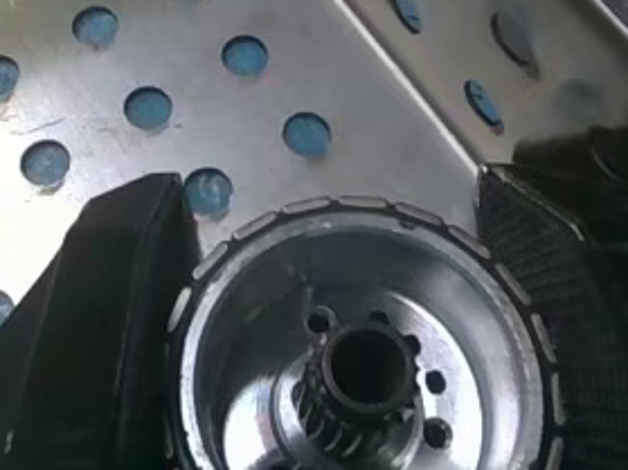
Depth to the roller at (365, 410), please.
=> From where the picture was taken, the roller at (365, 410) is about 79 millimeters away.
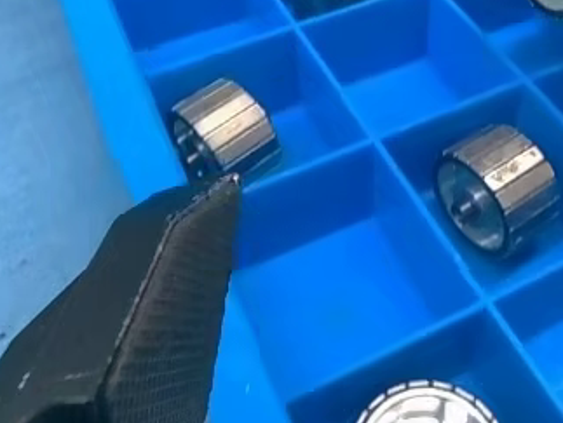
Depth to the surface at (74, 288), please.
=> From where the picture was taken, the surface at (74, 288) is about 76 millimeters away.
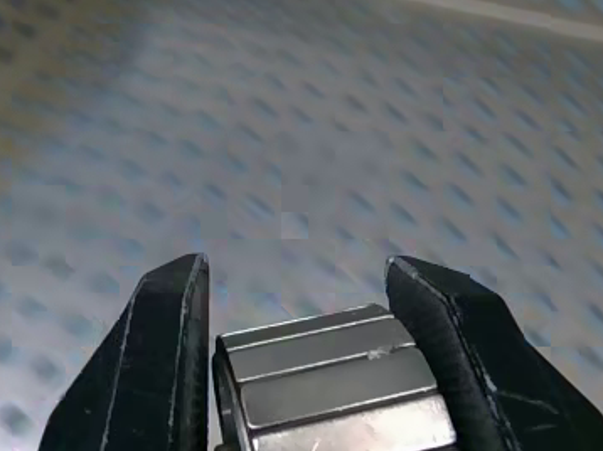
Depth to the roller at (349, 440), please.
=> From where the picture was taken, the roller at (349, 440) is about 73 millimeters away.
